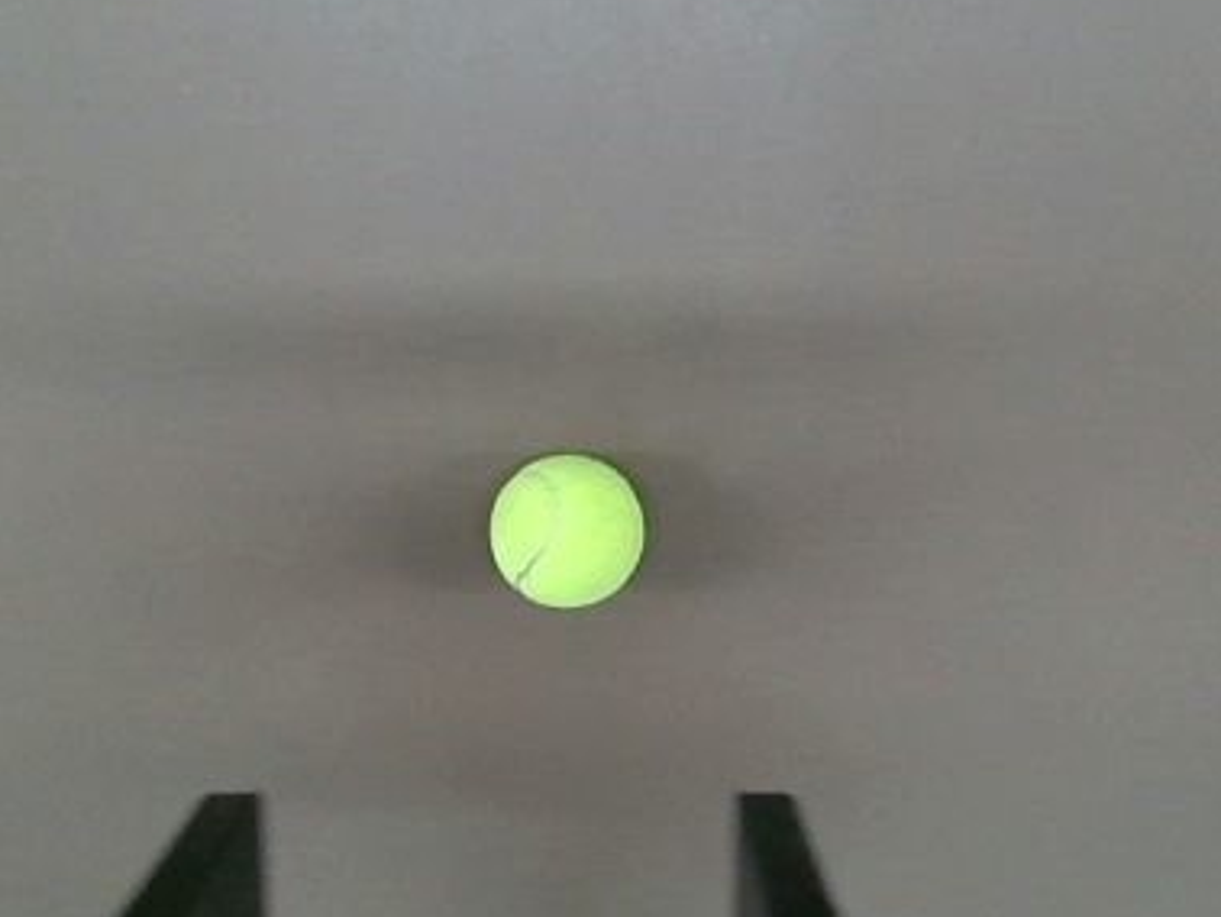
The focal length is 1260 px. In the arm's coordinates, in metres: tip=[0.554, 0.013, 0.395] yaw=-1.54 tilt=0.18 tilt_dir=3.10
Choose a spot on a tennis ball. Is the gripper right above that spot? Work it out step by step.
Tennis ball: pixel (570, 521)
Spot straight below the gripper: (562, 274)
Offset right in the picture ≈ 0.002 m
Offset up in the picture ≈ -0.086 m
Picture right, in the arm's axes = (cos(yaw), sin(yaw)) = (cos(-1.54), sin(-1.54)) = (0.031, -1.000)
Picture up, in the arm's axes = (-sin(yaw), cos(yaw)) = (1.000, 0.031)
Move = offset right × picture right + offset up × picture up = 0.002 × (0.031, -1.000) + (-0.086) × (1.000, 0.031) = (-0.086, -0.005) m
Target = tip + move = (0.554, 0.013) + (-0.086, -0.005) = (0.468, 0.008) m
Length of the move = √((-0.086)² + (-0.005)²) = 0.086 m
Lined up (within 0.02 m)? 0.086 ≥ 0.02, so no
